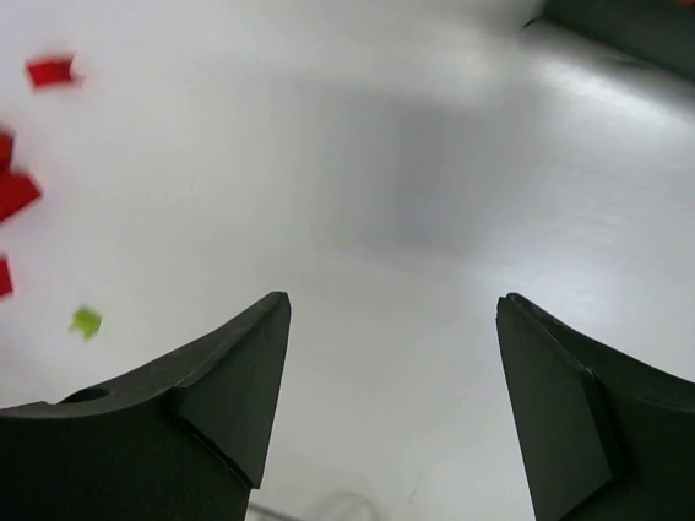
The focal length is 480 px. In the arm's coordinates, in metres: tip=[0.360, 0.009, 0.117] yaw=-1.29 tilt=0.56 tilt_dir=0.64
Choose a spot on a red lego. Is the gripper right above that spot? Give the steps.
Red lego: at (20, 190)
Going straight down, the gripper lands at: (445, 193)
Error right in the image ≈ -0.284 m
Error up in the image ≈ -0.009 m
Image right, in the arm's axes = (cos(yaw), sin(yaw)) = (cos(-1.29), sin(-1.29)) = (0.277, -0.961)
Image up, in the arm's axes = (-sin(yaw), cos(yaw)) = (0.961, 0.277)
Move = error right · image right + error up · image up = -0.284 · (0.277, -0.961) + (-0.009) · (0.961, 0.277) = (-0.087, 0.270) m
Goal = tip + move = (0.360, 0.009) + (-0.087, 0.270) = (0.273, 0.279) m
Length of the move = √((-0.087)² + 0.270²) = 0.284 m
Lined up (within 0.02 m)? 0.284 ≥ 0.02, so no
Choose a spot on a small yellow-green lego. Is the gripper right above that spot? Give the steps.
Small yellow-green lego: at (88, 319)
Going straight down, the gripper lands at: (445, 193)
Error right in the image ≈ -0.268 m
Error up in the image ≈ -0.111 m
Image right, in the arm's axes = (cos(yaw), sin(yaw)) = (cos(-1.29), sin(-1.29)) = (0.277, -0.961)
Image up, in the arm's axes = (-sin(yaw), cos(yaw)) = (0.961, 0.277)
Move = error right · image right + error up · image up = -0.268 · (0.277, -0.961) + (-0.111) · (0.961, 0.277) = (-0.181, 0.227) m
Goal = tip + move = (0.360, 0.009) + (-0.181, 0.227) = (0.179, 0.236) m
Length of the move = √((-0.181)² + 0.227²) = 0.290 m
Lined up (within 0.02 m)? 0.290 ≥ 0.02, so no
